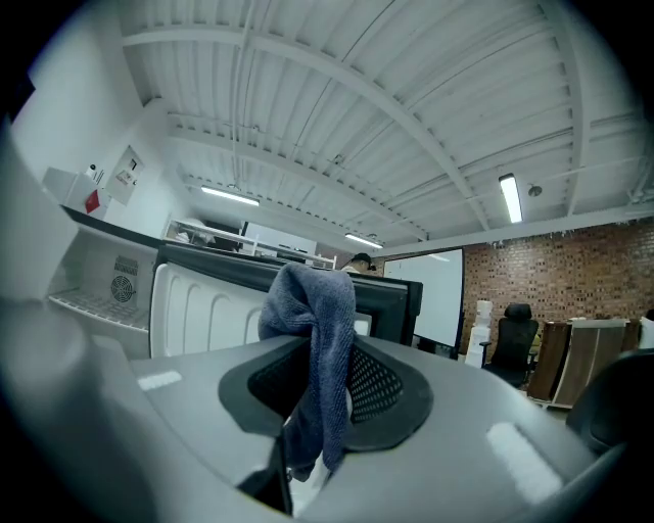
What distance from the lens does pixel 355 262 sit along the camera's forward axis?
158.7 centimetres

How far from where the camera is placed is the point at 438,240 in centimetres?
326.4

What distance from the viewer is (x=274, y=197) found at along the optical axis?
3.236m

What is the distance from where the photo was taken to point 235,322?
0.502 feet

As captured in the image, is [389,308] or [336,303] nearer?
[336,303]

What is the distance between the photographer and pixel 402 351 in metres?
0.073

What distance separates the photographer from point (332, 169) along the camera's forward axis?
2157 millimetres

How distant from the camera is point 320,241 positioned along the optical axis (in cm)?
422.6

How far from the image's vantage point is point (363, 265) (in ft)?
5.176

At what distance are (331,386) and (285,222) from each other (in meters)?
4.044

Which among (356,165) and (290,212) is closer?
(356,165)

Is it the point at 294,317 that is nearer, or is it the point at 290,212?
the point at 294,317

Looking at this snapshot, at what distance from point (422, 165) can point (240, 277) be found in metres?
2.377

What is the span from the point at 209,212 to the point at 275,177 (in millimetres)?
2331

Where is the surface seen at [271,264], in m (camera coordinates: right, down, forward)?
(-0.061, 0.005, 0.149)

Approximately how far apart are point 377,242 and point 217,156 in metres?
4.038

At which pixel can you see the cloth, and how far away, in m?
(313,305), 0.095 m

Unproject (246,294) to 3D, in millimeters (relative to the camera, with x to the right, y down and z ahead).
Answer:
(-94, 40, 156)
